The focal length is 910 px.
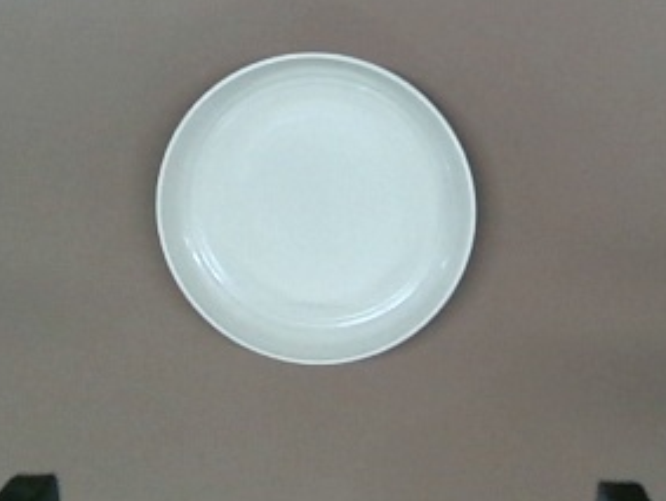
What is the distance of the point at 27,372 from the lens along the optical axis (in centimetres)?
64.8

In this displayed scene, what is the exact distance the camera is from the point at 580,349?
599 millimetres

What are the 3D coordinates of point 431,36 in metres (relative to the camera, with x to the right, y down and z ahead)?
(0.062, -0.134, 0.557)

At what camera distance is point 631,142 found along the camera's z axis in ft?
1.838

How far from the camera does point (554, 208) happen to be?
0.577 m

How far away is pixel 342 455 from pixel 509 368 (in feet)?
0.426

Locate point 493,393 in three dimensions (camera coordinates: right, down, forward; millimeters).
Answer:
(108, 95, 614)

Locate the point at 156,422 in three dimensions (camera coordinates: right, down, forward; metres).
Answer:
(-0.120, 0.116, 0.647)

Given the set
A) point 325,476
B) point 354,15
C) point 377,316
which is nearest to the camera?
point 354,15

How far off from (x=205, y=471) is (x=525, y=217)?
283mm

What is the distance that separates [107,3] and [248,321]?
0.729ft

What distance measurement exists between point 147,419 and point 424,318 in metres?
0.209

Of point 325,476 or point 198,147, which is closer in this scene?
point 198,147

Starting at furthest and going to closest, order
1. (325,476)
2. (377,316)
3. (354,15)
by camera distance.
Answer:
(325,476) → (377,316) → (354,15)

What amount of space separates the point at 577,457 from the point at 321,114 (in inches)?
11.37

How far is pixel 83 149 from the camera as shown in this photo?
0.601 meters

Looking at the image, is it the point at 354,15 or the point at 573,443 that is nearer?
the point at 354,15

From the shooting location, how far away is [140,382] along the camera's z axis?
0.641m

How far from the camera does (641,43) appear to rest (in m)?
0.544

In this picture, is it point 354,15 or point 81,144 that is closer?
point 354,15

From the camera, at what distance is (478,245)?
588 millimetres

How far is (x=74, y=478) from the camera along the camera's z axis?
666mm

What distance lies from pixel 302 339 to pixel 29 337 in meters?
0.190
